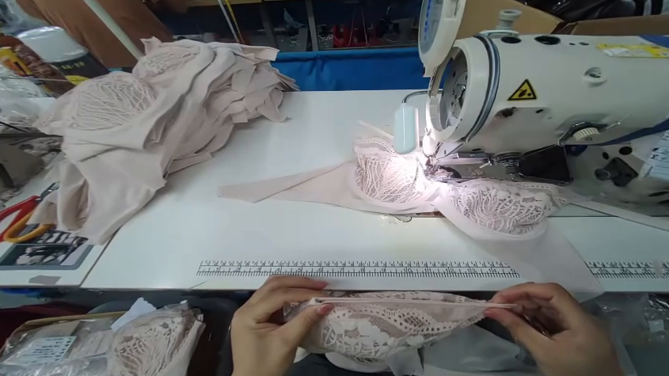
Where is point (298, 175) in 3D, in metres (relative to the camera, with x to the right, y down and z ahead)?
(-0.058, -0.028, 0.407)

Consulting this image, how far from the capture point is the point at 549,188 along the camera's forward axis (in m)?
0.340

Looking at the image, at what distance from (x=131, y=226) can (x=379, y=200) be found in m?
0.365

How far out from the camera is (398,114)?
0.295 meters

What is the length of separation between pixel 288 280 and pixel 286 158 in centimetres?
26.0

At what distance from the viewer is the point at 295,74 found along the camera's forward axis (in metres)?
0.765

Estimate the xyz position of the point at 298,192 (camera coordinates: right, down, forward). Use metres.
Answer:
(-0.055, 0.008, 0.391)

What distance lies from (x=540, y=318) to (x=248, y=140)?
20.48 inches

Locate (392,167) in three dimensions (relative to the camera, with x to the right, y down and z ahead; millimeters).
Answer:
(88, -43, 375)

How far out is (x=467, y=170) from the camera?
40.8cm

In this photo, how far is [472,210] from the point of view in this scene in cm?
32.4

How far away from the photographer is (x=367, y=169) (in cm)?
39.6

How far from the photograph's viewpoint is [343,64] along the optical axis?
0.746 meters

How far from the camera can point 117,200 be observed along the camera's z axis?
382mm

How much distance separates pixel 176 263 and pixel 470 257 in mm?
376

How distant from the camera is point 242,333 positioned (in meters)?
0.227

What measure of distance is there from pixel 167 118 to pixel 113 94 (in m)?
0.068

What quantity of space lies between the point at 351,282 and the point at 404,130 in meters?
0.243
